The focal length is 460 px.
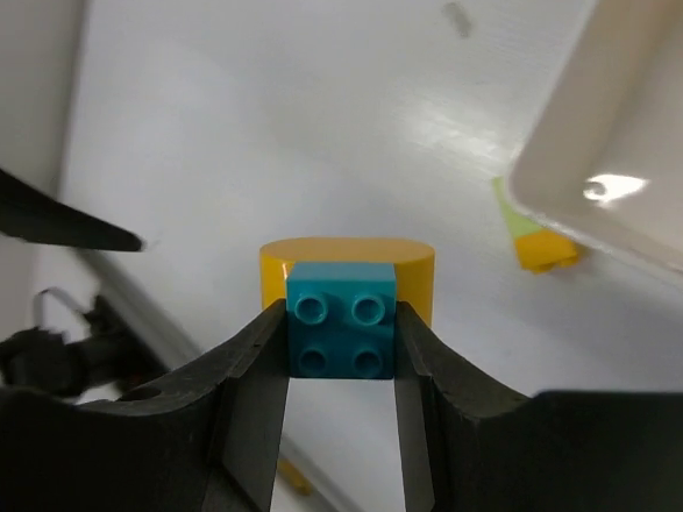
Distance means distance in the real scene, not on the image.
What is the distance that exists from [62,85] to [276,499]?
2.048ft

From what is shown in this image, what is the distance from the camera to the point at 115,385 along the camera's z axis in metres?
0.580

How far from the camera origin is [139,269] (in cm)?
59.0

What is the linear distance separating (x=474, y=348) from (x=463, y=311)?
0.088 ft

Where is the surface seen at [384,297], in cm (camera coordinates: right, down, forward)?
(1.2, 1.2, 12.9)

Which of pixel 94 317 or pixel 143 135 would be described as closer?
pixel 143 135

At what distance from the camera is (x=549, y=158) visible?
0.219 meters

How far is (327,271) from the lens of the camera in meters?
0.136

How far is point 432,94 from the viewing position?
32.1 centimetres

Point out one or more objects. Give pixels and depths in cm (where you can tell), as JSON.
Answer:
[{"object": "rounded orange lego", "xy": [348, 249]}, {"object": "cyan lego", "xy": [340, 336], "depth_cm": 13.2}]

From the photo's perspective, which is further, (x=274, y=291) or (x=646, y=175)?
(x=646, y=175)

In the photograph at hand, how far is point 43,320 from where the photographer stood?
0.774 meters

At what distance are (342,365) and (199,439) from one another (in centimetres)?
7.2

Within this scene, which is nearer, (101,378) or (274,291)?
(274,291)

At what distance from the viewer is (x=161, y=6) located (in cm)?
51.7

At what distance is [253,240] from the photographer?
450 mm

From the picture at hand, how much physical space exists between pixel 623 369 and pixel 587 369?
20 mm

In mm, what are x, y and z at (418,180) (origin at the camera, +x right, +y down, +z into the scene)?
(57, -55, 334)
